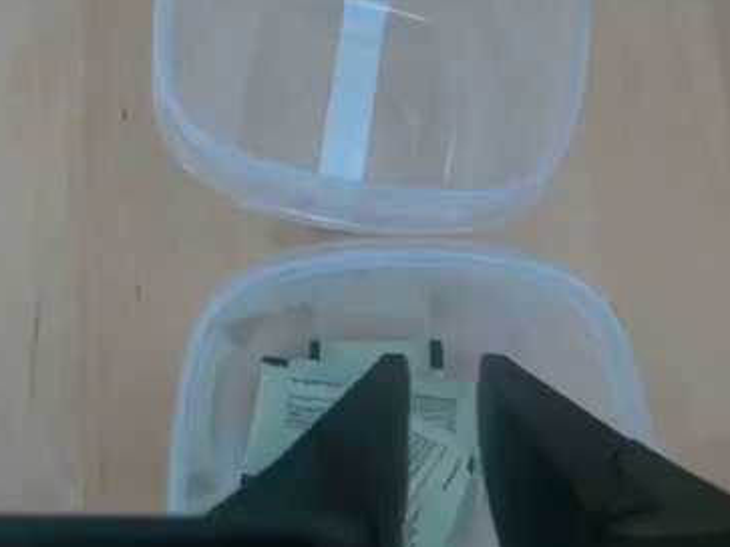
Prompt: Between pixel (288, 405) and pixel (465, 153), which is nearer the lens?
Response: pixel (288, 405)

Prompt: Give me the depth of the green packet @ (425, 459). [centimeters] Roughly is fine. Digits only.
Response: 16

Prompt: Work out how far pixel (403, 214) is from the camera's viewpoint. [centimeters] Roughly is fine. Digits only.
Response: 18

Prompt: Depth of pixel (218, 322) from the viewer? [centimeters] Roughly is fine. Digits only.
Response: 16

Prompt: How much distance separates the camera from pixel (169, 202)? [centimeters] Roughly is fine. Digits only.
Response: 17

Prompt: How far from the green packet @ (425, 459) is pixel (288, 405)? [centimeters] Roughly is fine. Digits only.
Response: 4

